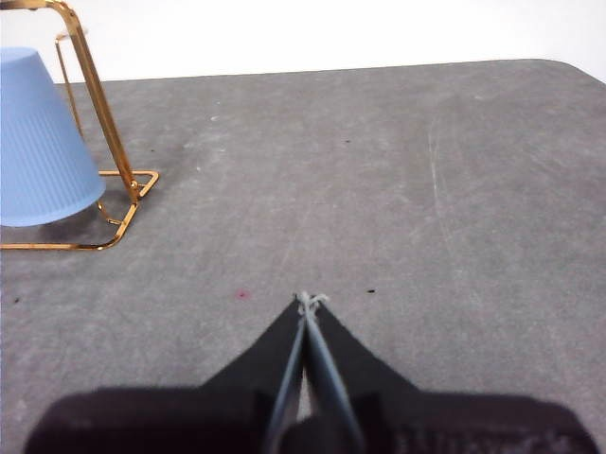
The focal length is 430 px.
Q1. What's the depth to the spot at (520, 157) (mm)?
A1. 434 millimeters

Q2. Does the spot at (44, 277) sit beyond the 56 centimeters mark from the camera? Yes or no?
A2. No

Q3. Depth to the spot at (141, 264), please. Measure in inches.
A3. 12.7 inches

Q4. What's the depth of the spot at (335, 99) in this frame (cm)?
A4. 59.6 centimeters

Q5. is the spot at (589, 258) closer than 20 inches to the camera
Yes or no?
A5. Yes

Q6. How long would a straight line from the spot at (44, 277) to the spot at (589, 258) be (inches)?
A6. 15.5 inches

